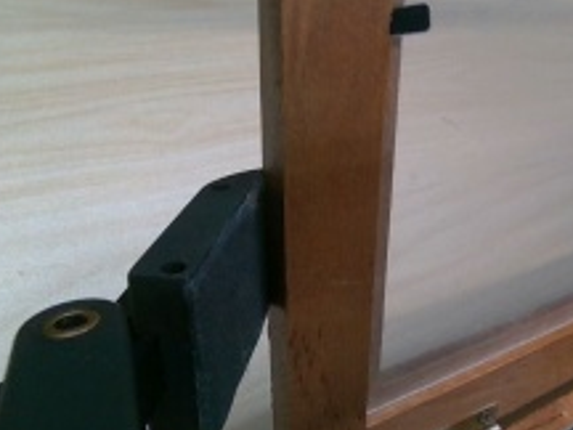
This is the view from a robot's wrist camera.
What depth would a depth sensor at the camera report for pixel (x=112, y=253)? Round it. Tell me briefly.
Roughly 19 centimetres from the viewpoint.

What depth does the camera see pixel (x=348, y=282) at? Round it. Answer in a sentence.
Its depth is about 9 centimetres.

Any idea how far pixel (x=436, y=72) is from pixel (x=165, y=155)? Round it. Answer in a sentence.
It's about 14 centimetres.

Camera-to-pixel (x=17, y=309) range? Round it. Tell me briefly.
Approximately 18 centimetres.

I need to know: is pixel (x=356, y=351) nearer the camera than pixel (x=165, y=155) is? Reply YES or NO.
YES

